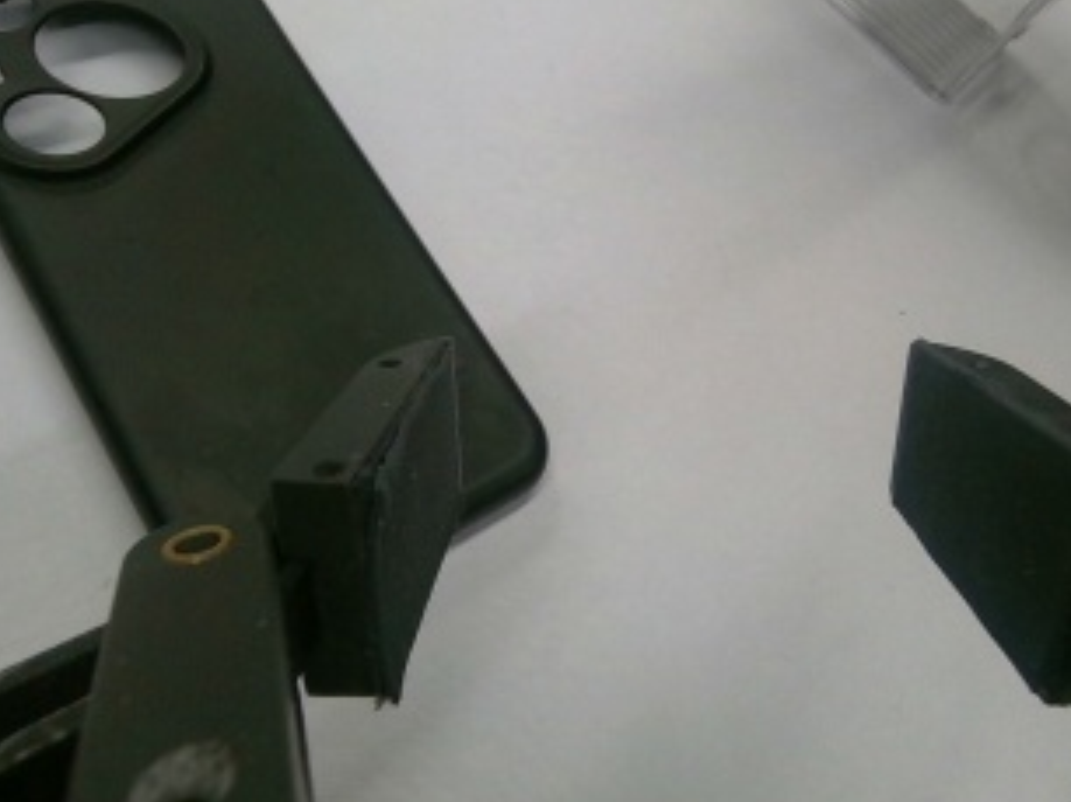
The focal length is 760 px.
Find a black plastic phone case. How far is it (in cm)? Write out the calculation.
Position in the image: (222, 264)
Endpoints: (48, 320), (360, 153)
Apparent size = √((360 - 48)² + (320 - 153)²) = 354 px
Actual size ≈ 7.6 cm
Distance = focal length · actual size / apparent size = 760 · 7.6 / 354 = 16.3 cm
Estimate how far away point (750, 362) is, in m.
0.216
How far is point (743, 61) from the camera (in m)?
0.283
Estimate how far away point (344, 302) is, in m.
0.165
